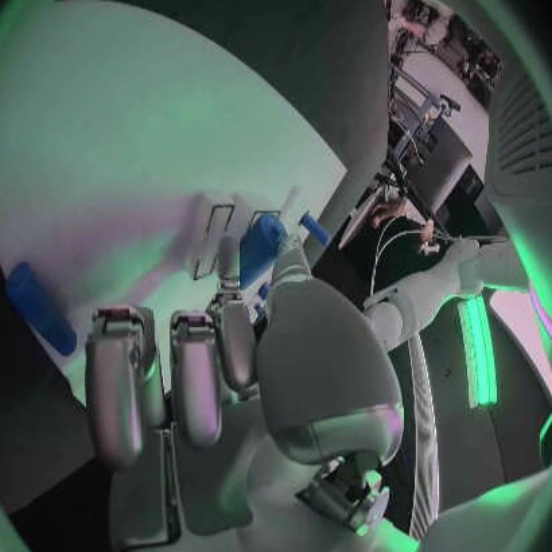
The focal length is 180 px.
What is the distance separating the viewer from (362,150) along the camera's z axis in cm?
29.9

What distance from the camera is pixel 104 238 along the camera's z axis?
2.47 inches

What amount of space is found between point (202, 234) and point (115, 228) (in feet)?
0.177

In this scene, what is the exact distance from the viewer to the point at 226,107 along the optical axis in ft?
0.257

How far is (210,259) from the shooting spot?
0.429 feet

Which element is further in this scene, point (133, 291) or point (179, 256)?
point (179, 256)

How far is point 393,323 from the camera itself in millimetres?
332

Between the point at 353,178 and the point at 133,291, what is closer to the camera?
the point at 133,291

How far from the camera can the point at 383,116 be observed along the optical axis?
26.8 cm

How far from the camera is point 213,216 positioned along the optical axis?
0.345 ft

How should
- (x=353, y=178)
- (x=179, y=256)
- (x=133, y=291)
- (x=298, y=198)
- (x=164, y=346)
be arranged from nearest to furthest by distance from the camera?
1. (x=133, y=291)
2. (x=179, y=256)
3. (x=164, y=346)
4. (x=298, y=198)
5. (x=353, y=178)

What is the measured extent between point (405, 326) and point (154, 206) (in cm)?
45.6

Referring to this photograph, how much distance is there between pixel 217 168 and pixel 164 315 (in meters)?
0.110

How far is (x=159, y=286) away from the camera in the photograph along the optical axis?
115mm

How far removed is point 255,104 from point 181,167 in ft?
0.172

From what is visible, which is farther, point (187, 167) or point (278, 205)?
point (278, 205)

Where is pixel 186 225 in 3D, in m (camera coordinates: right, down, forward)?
(-0.057, -0.027, 0.107)

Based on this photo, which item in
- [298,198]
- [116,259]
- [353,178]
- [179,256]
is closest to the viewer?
[116,259]

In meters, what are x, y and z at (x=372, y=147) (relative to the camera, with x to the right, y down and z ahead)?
(0.216, -0.230, 0.339)

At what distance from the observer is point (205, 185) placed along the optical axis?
10.0cm

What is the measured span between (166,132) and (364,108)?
250mm

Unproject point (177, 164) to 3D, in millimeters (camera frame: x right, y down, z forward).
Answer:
(-49, -46, 77)
